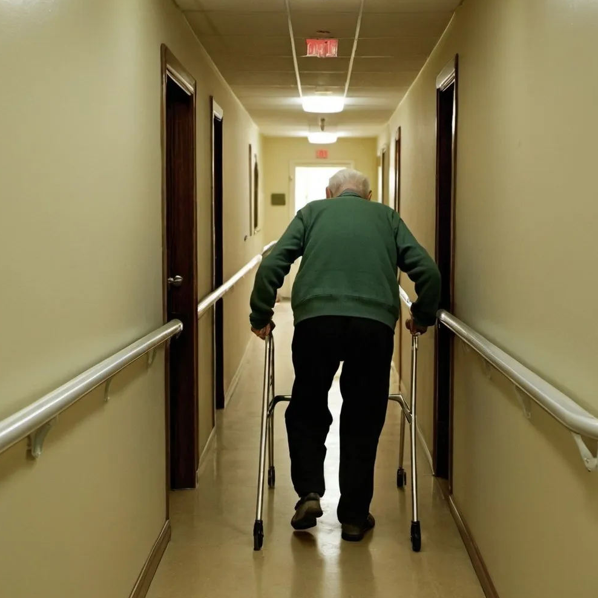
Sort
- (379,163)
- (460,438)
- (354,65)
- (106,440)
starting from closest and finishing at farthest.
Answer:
(106,440)
(460,438)
(354,65)
(379,163)

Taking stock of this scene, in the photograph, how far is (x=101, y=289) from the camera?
219 centimetres

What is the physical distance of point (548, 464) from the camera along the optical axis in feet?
6.48

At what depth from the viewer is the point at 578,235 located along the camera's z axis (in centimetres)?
175

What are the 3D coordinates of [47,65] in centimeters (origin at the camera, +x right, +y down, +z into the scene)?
(-57, -53, 174)

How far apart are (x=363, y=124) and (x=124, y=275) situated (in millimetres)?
6243

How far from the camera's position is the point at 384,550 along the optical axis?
3.15 metres

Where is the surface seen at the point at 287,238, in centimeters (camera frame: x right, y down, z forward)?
(-5, -25, 321)

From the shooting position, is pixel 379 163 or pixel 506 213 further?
pixel 379 163

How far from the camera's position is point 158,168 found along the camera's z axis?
304cm

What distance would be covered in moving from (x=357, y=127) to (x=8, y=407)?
7552mm

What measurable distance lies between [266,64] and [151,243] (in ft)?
8.03

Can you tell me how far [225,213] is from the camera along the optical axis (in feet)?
18.1

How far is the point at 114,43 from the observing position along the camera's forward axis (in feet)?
7.74

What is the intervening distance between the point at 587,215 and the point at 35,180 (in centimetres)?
122

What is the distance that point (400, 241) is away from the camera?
126 inches

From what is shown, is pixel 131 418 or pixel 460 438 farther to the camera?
pixel 460 438

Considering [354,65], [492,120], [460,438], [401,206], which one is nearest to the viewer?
[492,120]

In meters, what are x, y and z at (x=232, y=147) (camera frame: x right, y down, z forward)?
(-0.53, -1.21, 6.13)

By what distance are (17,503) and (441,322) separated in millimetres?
2391

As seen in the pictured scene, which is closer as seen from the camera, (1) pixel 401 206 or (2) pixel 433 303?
(2) pixel 433 303

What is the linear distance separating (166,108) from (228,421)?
243 cm

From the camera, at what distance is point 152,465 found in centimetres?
294
